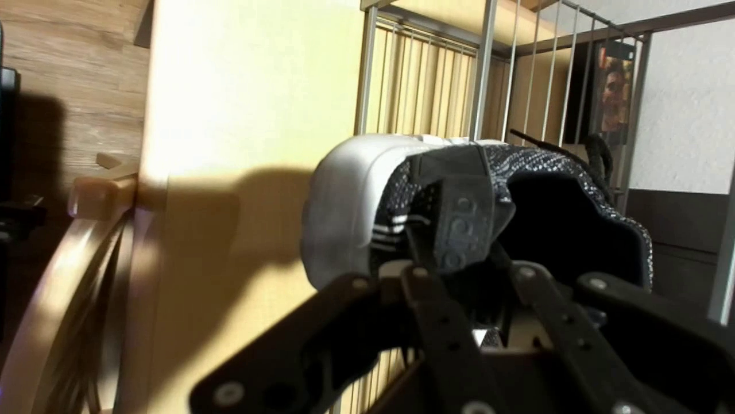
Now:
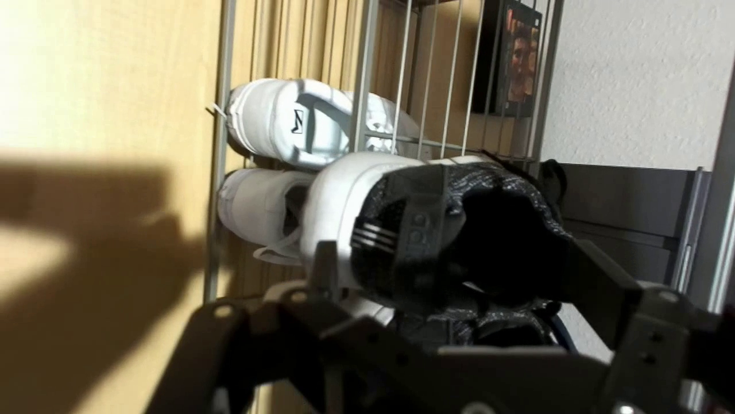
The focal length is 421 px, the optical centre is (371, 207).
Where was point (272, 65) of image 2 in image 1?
[393, 123]
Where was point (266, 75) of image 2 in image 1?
[388, 132]
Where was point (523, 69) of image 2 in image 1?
[616, 101]
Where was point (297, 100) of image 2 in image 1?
hidden
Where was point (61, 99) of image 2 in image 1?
[259, 162]
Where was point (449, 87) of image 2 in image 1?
[541, 125]
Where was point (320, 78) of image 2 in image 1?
[429, 131]
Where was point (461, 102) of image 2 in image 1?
[554, 135]
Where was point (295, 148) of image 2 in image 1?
hidden
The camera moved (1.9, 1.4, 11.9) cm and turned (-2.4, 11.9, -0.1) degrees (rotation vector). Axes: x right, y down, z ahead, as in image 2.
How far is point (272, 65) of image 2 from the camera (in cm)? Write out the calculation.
In image 1: (393, 123)
Lens distortion: small
Without the rotation = (393, 123) rotated by (2.4, -11.9, 0.1) degrees = (305, 103)
Disparity in y = 103 - 65 = 38 px
Pixels from centre = 103 - 207 = -104 px
Depth = (focal length × move down - pixels from centre × move ahead) / disparity = (421 × 1.4 - (-104) × 11.9) / 38 = (589.4 - (-1237.6)) / 38 = 1827 / 38 = 48.1 cm
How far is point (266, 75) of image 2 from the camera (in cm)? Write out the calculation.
In image 1: (388, 132)
Lens distortion: small
Without the rotation = (388, 132) rotated by (2.4, -11.9, 0.1) degrees = (300, 112)
Disparity in y = 112 - 75 = 37 px
Pixels from centre = 112 - 207 = -95 px
Depth = (focal length × move down - pixels from centre × move ahead) / disparity = (421 × 1.4 - (-95) × 11.9) / 37 = (589.4 - (-1130.5)) / 37 = 1719.9 / 37 = 46.5 cm
